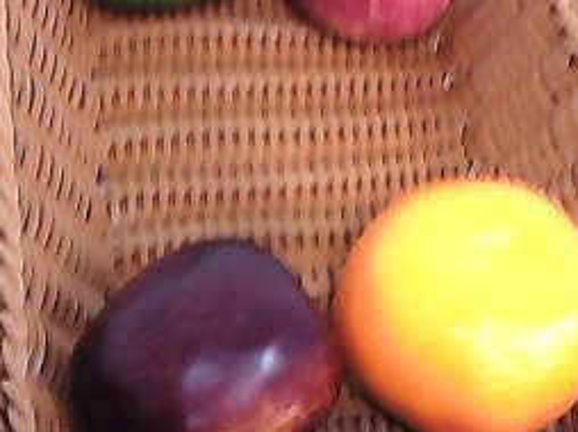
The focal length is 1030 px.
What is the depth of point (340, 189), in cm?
35.2
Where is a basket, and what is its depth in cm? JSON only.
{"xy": [130, 137], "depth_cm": 34.8}
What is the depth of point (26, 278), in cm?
25.7
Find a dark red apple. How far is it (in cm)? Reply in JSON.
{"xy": [205, 364], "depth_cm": 24.5}
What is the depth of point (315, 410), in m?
0.259
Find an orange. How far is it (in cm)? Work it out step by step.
Location: (474, 301)
Edge pixels: (379, 216), (569, 406)
Apparent size = √((569 - 379)² + (406 - 216)²) = 269 px
Actual size ≈ 7.2 cm
Distance = focal length · actual size / apparent size = 1030 · 7.2 / 269 = 27.6 cm
